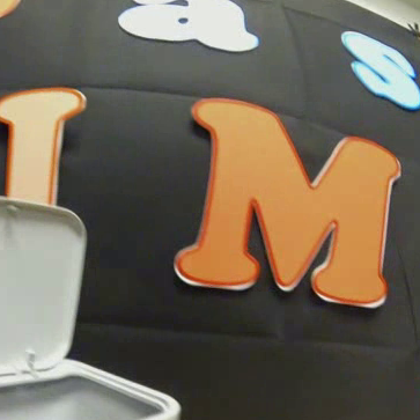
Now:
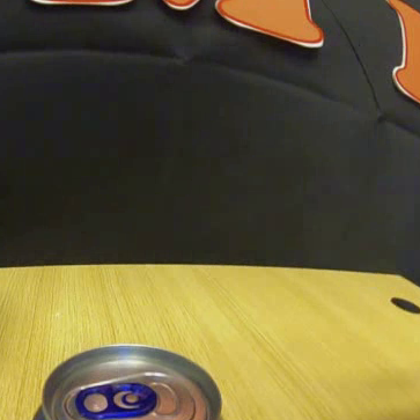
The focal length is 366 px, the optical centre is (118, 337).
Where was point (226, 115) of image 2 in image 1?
[303, 377]
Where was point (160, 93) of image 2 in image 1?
[262, 365]
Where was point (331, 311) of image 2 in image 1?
out of view
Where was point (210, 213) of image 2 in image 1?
out of view
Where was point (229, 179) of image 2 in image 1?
out of view
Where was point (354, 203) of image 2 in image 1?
out of view
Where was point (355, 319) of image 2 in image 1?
out of view
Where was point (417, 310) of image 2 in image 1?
out of view
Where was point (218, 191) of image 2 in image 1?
out of view
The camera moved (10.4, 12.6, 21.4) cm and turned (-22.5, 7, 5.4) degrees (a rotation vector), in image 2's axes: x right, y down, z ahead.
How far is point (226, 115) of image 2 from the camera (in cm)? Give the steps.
Match in image 1: (303, 377)
Lens distortion: too large to triangulate
Depth by eye: about 34.3 cm
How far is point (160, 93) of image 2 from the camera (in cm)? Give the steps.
Match in image 1: (262, 365)
Lens distortion: too large to triangulate
Depth by eye: about 32.1 cm
